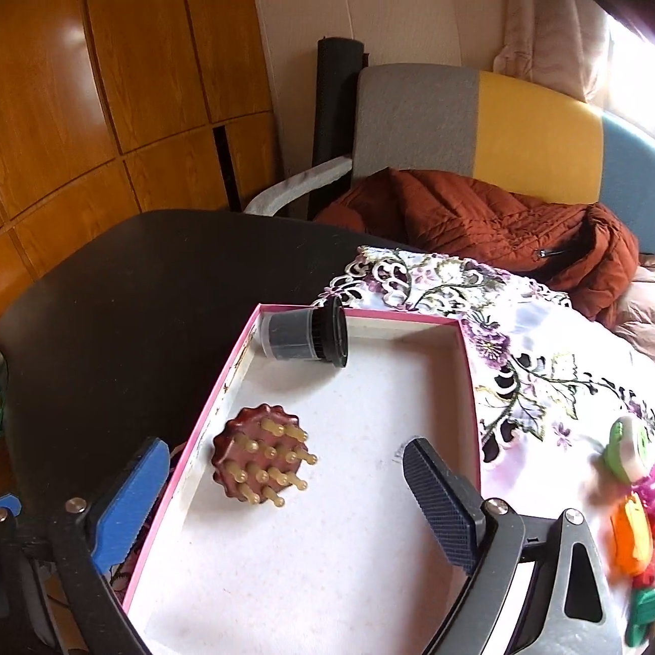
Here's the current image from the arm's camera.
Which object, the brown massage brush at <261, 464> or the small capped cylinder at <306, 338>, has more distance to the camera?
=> small capped cylinder
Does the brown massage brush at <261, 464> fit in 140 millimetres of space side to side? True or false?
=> true
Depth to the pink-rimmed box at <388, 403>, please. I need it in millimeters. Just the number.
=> 230
